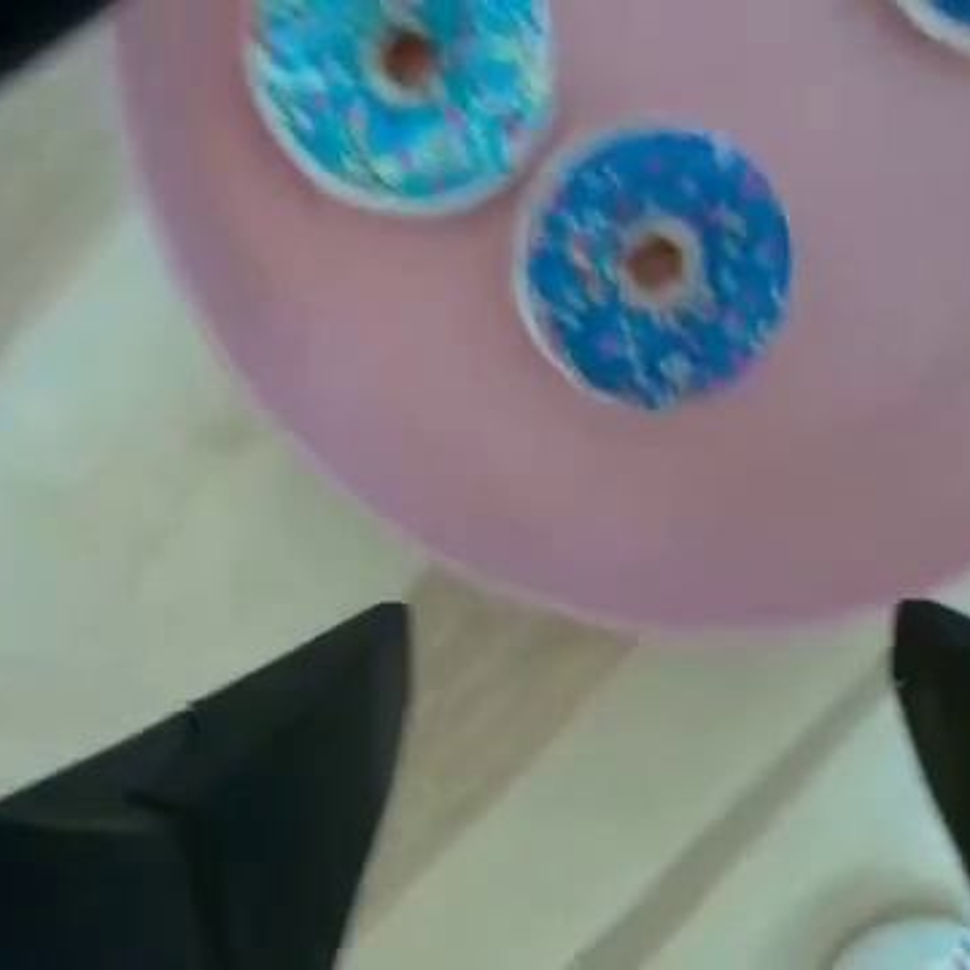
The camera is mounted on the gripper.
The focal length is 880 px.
Planning a pinch grasp on the small blue sprinkled donut at x=656, y=270: how wide is it (centimeters)?
Answer: 4.7 centimetres
How far away from the viewer does the small blue sprinkled donut at x=656, y=270 sit (centimeters)?
Answer: 15.1 centimetres
